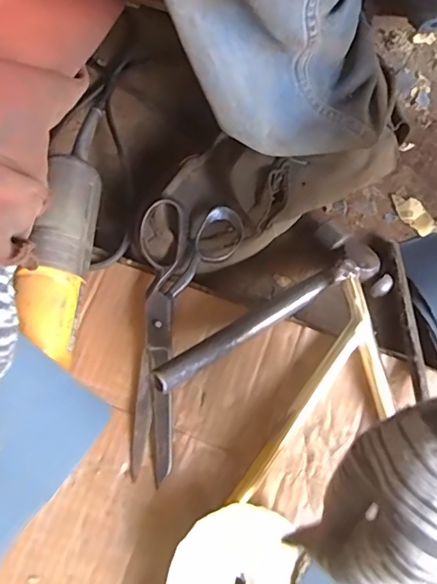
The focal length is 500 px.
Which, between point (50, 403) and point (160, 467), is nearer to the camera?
point (50, 403)

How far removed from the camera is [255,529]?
1.269 ft

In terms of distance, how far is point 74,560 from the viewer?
389 millimetres

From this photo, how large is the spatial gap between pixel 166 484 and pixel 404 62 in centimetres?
51.4

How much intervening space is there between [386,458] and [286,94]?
25.2 cm

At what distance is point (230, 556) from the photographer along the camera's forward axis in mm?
375

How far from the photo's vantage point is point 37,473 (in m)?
0.34

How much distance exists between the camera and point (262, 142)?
0.36 m

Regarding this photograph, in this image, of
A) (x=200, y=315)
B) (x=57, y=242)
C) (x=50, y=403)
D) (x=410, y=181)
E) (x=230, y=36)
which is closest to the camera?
(x=230, y=36)

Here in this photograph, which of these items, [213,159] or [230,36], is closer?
[230,36]

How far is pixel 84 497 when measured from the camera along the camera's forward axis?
0.41 meters

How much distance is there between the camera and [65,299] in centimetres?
39.7

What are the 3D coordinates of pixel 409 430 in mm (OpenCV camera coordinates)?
(106, 77, 279)

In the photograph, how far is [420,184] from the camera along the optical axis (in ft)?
1.75

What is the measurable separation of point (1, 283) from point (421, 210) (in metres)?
0.41

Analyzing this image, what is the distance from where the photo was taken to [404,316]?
44.7 cm

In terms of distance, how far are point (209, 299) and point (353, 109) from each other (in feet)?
0.64

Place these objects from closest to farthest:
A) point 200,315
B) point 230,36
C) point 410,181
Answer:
point 230,36 < point 200,315 < point 410,181

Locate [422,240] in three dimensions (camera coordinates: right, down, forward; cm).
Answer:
(20.7, -5.2, 51.1)

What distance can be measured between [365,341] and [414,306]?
0.222ft

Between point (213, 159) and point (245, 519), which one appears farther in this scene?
point (213, 159)

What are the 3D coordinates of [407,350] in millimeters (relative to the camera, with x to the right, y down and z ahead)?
(162, 50, 431)

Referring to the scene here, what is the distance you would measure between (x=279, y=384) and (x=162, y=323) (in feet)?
0.37
